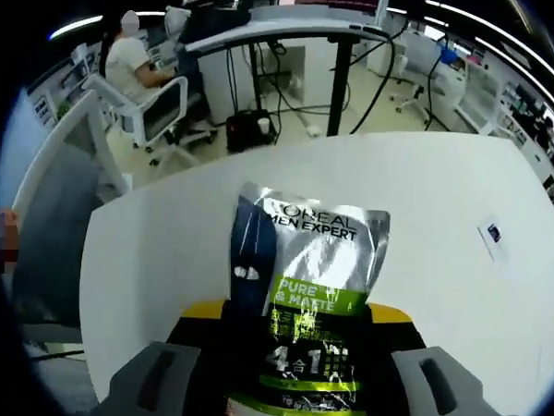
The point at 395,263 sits 12.4 cm from the camera.
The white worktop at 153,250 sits 14.5 cm from the camera.
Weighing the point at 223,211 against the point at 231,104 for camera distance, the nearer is the point at 223,211.
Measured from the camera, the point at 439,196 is 15.4 cm away.
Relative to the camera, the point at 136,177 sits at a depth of 135.3 cm.
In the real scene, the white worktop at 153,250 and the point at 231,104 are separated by 149.1 cm, point to point.
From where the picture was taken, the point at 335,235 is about 13.9 cm away.
